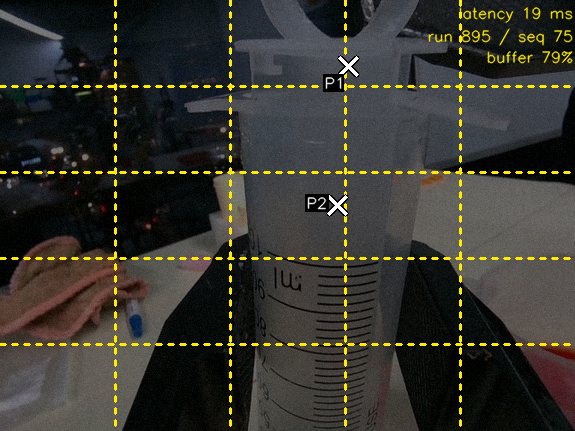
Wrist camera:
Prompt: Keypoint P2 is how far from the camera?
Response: That's 6.6 cm.

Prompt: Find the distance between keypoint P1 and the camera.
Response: About 6.3 cm.

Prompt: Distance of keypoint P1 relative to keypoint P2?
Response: Estimated: 2.5 cm.

